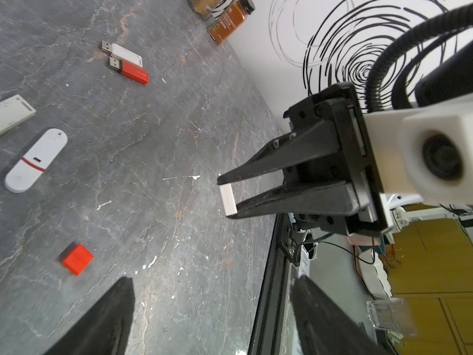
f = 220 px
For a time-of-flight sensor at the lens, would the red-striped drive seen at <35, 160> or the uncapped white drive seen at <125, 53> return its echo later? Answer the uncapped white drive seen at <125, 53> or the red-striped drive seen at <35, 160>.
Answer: the uncapped white drive
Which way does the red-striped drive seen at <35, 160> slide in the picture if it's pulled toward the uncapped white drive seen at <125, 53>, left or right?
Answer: right
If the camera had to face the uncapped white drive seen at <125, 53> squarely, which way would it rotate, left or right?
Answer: left
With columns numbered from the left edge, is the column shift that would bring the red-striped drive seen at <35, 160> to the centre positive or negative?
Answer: positive
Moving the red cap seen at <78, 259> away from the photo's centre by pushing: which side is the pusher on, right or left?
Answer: right
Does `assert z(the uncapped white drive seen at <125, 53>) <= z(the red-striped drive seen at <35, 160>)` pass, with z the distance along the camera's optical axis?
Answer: no
